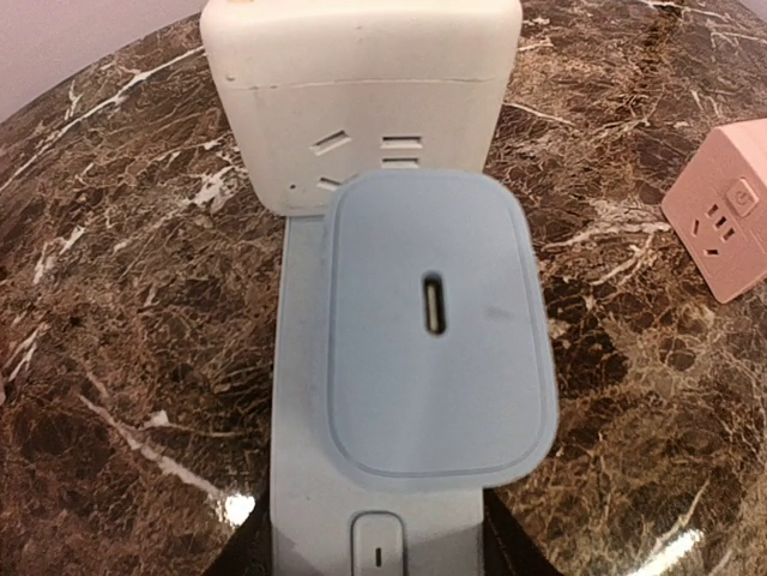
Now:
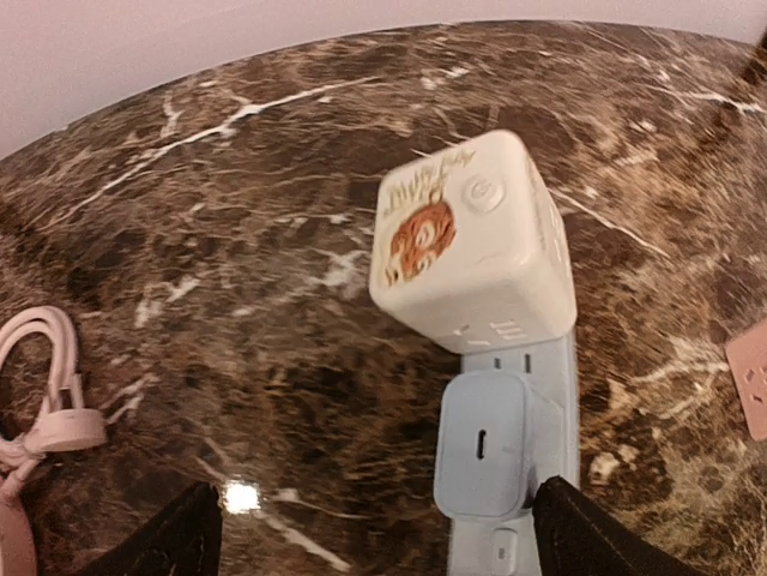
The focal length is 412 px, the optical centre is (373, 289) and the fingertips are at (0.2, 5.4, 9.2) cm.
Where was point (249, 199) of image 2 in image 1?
[133, 148]
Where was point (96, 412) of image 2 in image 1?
[1, 372]
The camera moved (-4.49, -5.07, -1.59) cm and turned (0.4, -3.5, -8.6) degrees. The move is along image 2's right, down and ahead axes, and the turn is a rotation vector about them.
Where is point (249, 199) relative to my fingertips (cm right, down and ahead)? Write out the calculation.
In image 1: (133, 148)
Lens distortion: too large to triangulate
Depth: about 23.8 cm
Right of the camera: about -7.5 cm
Down from the camera: about -5.4 cm
From the fingertips = (right, down, depth) - fingertips = (-7.5, -5.4, 23.8) - (0.2, 5.4, 9.2) = (-7.7, -10.8, 14.6) cm
Between the fingers? no
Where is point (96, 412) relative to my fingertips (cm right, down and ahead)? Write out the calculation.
In image 1: (1, 372)
Lens distortion: too large to triangulate
Depth: about 16.6 cm
Right of the camera: about -13.8 cm
Down from the camera: about 6.1 cm
From the fingertips = (right, down, depth) - fingertips = (-13.8, 6.1, 16.6) - (0.2, 5.4, 9.2) = (-14.0, 0.7, 7.4) cm
Between the fingers? no
